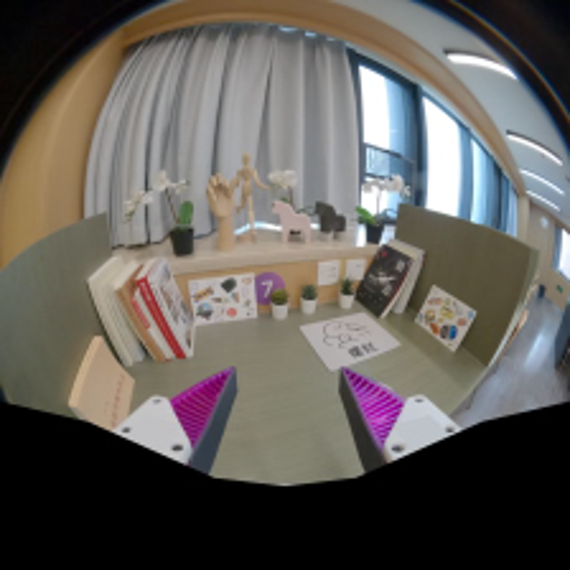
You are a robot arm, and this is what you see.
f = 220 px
the grey-green tabletop at (286, 352) distance to camera: 581 millimetres
farther one between point (304, 413) and point (189, 306): point (189, 306)
point (248, 202) camera range: 761 millimetres
point (380, 153) distance to camera: 1266 millimetres
viewer distance to point (352, 212): 1161 millimetres
